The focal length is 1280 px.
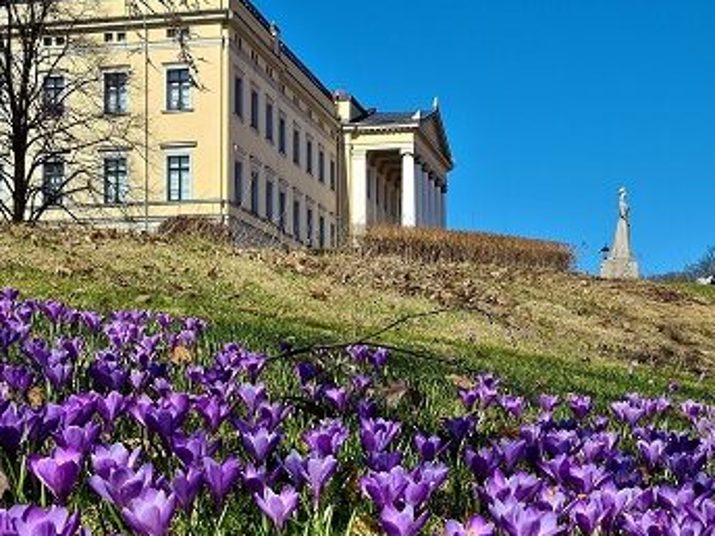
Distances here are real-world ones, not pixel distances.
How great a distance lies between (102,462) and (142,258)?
11.6 meters

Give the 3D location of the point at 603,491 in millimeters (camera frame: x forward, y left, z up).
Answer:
(2495, -470, -429)

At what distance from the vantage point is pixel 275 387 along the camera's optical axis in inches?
191

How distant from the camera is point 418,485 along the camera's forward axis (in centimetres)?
229

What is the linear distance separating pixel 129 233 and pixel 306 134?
57.9 metres

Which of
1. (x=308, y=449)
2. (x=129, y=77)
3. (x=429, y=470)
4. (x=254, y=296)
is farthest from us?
(x=129, y=77)

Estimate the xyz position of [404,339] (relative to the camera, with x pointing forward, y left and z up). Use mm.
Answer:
(10040, -359, -560)

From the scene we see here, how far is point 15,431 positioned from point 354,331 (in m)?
8.11

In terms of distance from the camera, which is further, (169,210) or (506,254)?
(169,210)

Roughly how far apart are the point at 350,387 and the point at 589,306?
47.0 feet

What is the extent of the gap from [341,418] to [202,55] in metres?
51.3

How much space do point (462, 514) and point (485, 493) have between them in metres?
0.55

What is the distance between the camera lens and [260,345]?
6667 millimetres

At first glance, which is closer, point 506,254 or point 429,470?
point 429,470

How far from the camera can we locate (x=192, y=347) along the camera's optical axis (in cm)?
561

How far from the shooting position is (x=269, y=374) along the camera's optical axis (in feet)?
17.3

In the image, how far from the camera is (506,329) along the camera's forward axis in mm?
13149

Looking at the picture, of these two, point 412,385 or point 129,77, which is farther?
point 129,77

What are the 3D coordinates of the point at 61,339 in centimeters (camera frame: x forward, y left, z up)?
(467, 109, -26)

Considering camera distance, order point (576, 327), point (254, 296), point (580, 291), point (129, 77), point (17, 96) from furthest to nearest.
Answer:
1. point (129, 77)
2. point (17, 96)
3. point (580, 291)
4. point (576, 327)
5. point (254, 296)

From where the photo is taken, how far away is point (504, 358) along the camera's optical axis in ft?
32.1

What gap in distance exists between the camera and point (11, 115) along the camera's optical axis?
34.4 m

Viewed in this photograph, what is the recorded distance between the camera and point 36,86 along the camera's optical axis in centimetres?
3560
